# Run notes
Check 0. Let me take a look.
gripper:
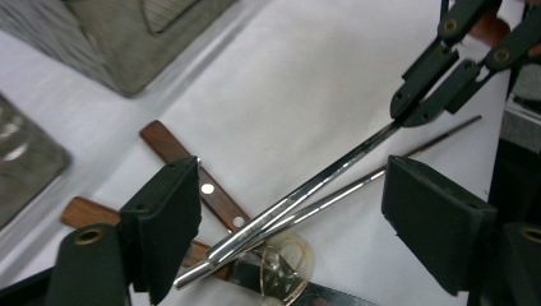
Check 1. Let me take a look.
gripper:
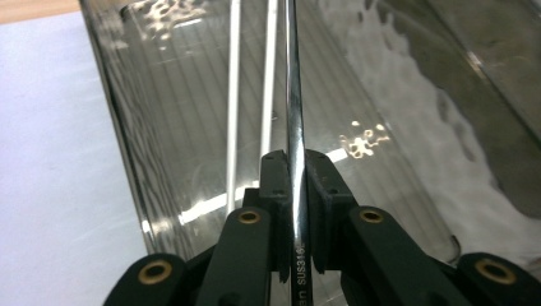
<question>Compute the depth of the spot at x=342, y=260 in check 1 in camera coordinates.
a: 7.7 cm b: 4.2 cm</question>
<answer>a: 7.7 cm</answer>
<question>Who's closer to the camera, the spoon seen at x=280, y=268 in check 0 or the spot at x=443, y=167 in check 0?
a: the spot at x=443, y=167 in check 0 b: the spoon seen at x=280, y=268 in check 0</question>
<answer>b: the spoon seen at x=280, y=268 in check 0</answer>
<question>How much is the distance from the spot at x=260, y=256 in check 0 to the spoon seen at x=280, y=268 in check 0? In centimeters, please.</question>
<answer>1.3 cm</answer>
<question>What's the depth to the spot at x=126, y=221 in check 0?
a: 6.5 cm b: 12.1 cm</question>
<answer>a: 6.5 cm</answer>
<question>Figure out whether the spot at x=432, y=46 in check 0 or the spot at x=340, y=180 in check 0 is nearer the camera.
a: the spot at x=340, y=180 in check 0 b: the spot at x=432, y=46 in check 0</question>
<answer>b: the spot at x=432, y=46 in check 0</answer>
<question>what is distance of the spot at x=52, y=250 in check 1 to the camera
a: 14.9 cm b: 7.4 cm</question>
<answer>a: 14.9 cm</answer>
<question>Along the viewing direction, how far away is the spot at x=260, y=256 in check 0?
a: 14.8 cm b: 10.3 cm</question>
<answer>a: 14.8 cm</answer>
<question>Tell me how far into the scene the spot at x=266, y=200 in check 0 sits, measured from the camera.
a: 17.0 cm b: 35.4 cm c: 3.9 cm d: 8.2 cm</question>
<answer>a: 17.0 cm</answer>
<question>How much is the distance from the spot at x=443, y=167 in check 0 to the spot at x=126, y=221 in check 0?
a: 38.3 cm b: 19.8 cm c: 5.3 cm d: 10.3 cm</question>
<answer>b: 19.8 cm</answer>
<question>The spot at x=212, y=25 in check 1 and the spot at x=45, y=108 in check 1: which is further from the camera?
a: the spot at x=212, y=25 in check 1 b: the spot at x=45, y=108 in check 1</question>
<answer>a: the spot at x=212, y=25 in check 1</answer>
